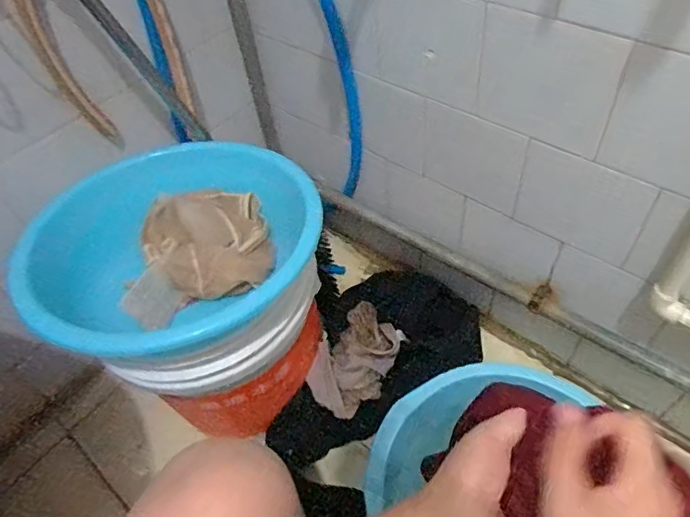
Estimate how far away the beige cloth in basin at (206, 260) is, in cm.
66.3
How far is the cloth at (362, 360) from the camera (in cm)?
83.3
